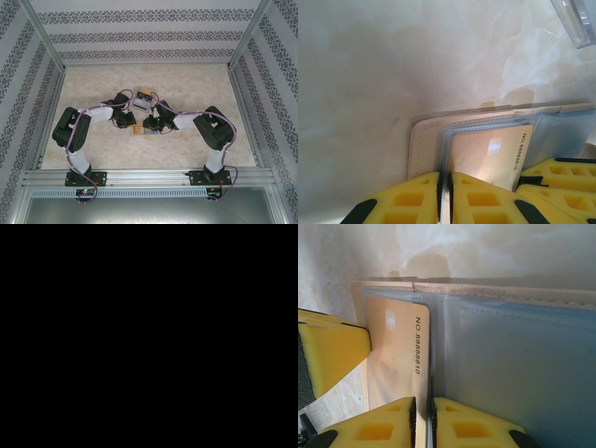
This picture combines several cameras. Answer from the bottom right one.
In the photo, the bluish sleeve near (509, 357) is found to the right of the gripper.
